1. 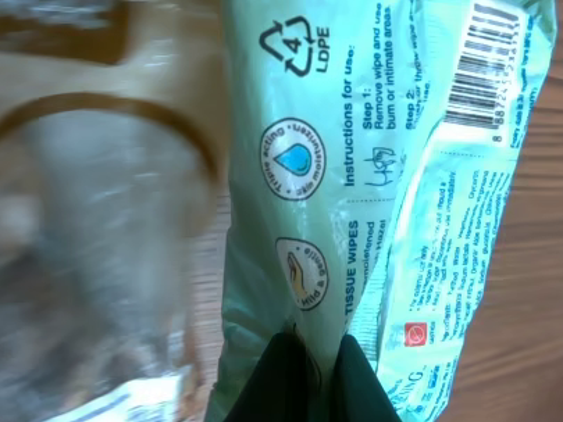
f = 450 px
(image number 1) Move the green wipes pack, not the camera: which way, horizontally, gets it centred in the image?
Left
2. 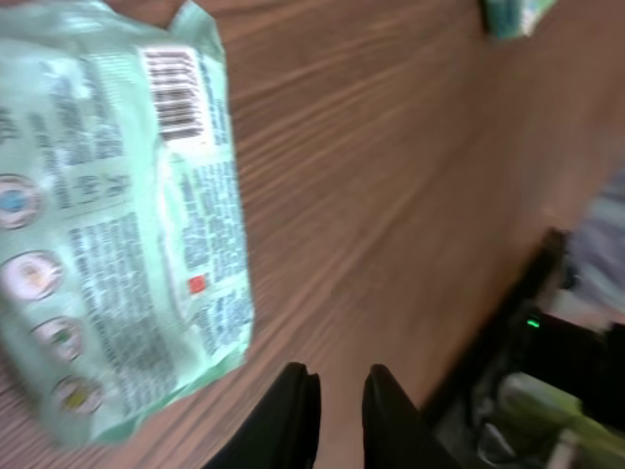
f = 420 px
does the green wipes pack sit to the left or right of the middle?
Left
